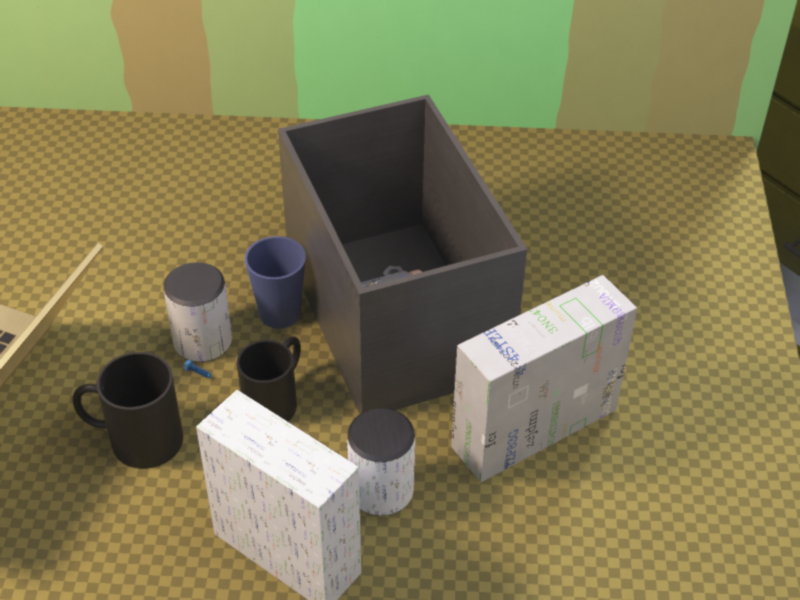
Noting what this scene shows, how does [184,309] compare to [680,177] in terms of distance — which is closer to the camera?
[184,309]

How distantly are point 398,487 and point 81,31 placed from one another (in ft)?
2.833

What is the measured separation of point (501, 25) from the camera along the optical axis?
1.830 meters

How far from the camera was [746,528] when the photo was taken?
1.473 meters

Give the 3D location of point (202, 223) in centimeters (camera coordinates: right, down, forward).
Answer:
(-27.4, -10.6, 180.9)

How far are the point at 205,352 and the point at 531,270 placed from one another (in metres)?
0.451

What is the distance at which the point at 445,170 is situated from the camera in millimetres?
1648

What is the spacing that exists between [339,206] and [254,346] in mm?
270

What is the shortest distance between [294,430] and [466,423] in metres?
0.244

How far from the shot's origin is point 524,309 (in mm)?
1702

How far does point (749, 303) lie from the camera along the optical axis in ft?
5.620

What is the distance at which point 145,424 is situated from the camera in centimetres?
146.5

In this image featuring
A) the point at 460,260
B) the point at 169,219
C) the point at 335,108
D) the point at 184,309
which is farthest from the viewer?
the point at 335,108

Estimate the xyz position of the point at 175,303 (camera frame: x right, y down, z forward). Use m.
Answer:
(-0.269, 0.004, 1.561)

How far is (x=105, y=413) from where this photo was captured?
1472 millimetres

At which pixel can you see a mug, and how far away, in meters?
[270, 366], 1.579 meters

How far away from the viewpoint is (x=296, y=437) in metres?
1.310

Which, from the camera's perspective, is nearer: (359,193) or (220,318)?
(220,318)
